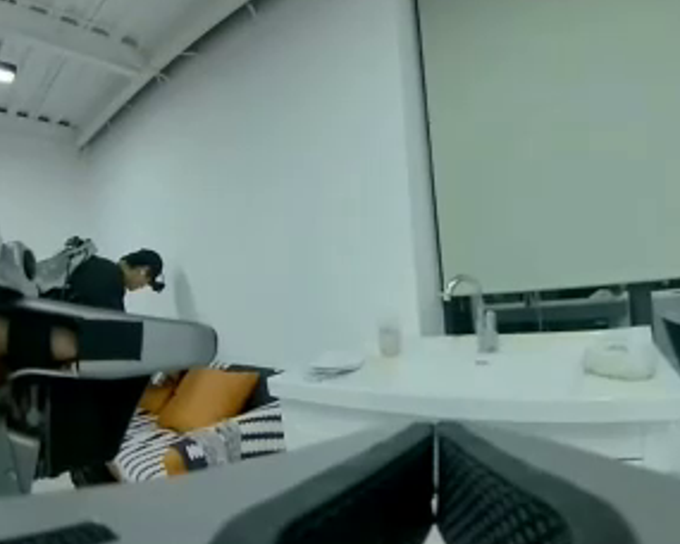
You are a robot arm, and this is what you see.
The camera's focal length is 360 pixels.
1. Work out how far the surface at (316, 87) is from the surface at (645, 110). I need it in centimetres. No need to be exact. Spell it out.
One hundred thirty-eight centimetres.
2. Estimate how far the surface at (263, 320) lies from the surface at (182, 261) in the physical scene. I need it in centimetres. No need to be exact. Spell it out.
Eighty-one centimetres.
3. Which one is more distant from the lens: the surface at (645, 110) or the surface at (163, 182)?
The surface at (163, 182).
